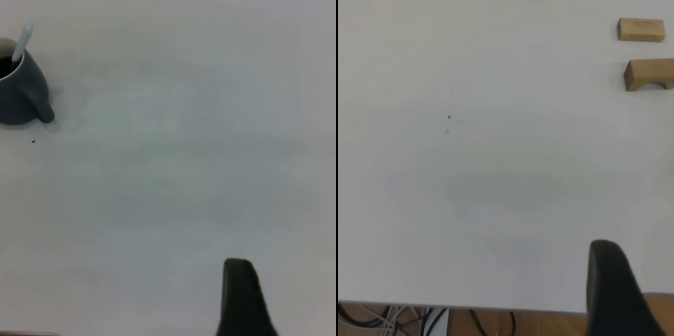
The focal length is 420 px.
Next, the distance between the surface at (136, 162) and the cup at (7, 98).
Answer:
Approx. 186 mm.
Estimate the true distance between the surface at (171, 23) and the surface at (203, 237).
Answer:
Approx. 364 mm.
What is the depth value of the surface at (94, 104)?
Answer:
Approx. 610 mm.
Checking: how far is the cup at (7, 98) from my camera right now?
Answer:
Approx. 551 mm.
